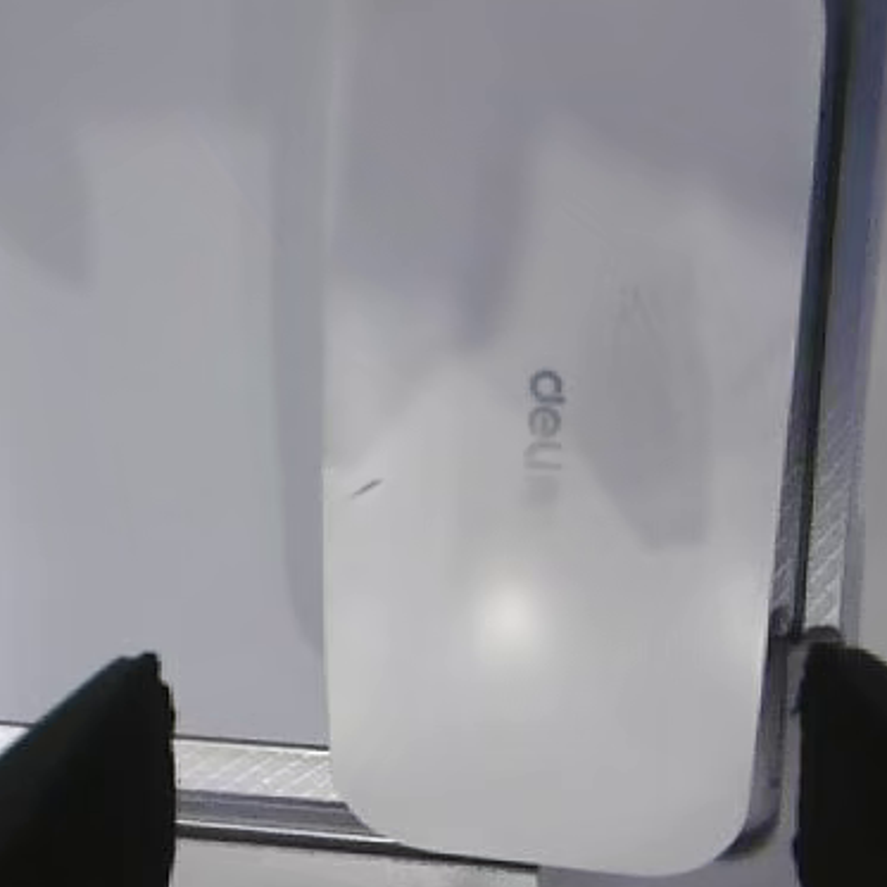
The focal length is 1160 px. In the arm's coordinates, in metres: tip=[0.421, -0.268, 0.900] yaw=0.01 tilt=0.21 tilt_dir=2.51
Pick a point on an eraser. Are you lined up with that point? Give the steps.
Eraser: pixel (557, 407)
Going straight down, the gripper lands at: (525, 575)
Error right in the image ≈ 0.004 m
Error up in the image ≈ 0.024 m
Image right, in the arm's axes = (cos(yaw), sin(yaw)) = (cos(0.01), sin(0.01)) = (1.000, 0.010)
Image up, in the arm's axes = (-sin(yaw), cos(yaw)) = (-0.010, 1.000)
Move = error right · image right + error up · image up = 0.004 · (1.000, 0.010) + 0.024 · (-0.010, 1.000) = (0.004, 0.024) m
New position = tip + move = (0.421, -0.268) + (0.004, 0.024) = (0.425, -0.244) m
Distance to move = √(0.004² + 0.024²) = 0.024 m
Lined up (within 0.02 m)? 0.024 ≥ 0.02, so no
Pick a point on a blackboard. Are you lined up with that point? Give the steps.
Blackboard: pixel (36, 310)
Going straight down, the gripper lands at: (525, 575)
Error right in the image ≈ -0.089 m
Error up in the image ≈ 0.028 m
Image right, in the arm's axes = (cos(yaw), sin(yaw)) = (cos(0.01), sin(0.01)) = (1.000, 0.010)
Image up, in the arm's axes = (-sin(yaw), cos(yaw)) = (-0.010, 1.000)
Move = error right · image right + error up · image up = -0.089 · (1.000, 0.010) + 0.028 · (-0.010, 1.000) = (-0.089, 0.027) m
New position = tip + move = (0.421, -0.268) + (-0.089, 0.027) = (0.332, -0.241) m
Distance to move = √((-0.089)² + 0.027²) = 0.093 m
Lined up (within 0.02 m)? 0.093 ≥ 0.02, so no
